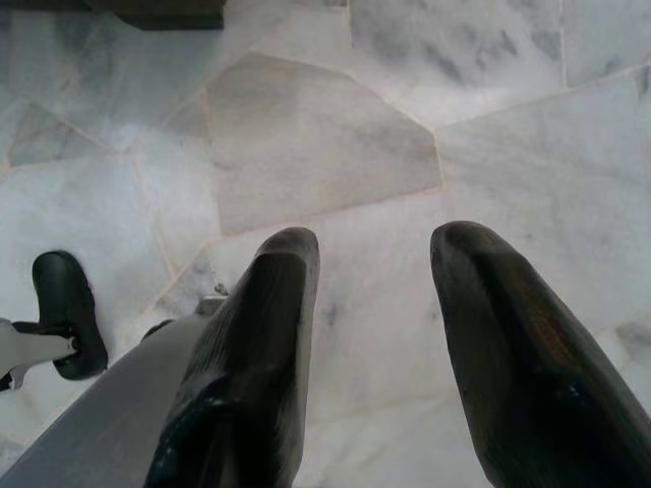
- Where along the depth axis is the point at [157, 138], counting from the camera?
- 606 mm
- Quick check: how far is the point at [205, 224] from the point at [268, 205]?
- 97 mm
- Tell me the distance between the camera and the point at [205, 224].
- 620 mm
